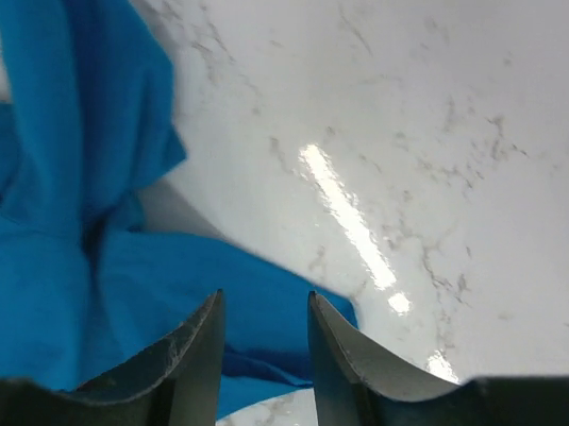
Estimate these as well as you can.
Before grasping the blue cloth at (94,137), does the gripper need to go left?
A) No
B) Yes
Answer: B)
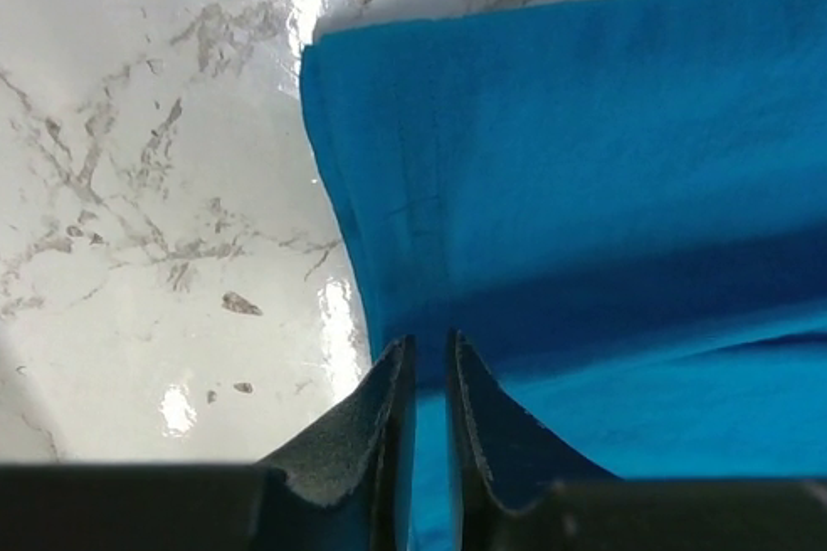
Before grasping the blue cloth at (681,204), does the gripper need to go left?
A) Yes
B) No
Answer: B)
